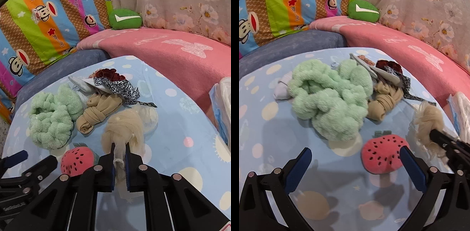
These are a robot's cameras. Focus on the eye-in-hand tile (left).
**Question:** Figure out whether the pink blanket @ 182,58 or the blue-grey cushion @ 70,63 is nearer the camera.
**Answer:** the pink blanket

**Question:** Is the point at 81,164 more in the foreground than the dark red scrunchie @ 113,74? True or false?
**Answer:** true

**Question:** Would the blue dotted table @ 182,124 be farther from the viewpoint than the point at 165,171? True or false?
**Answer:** true

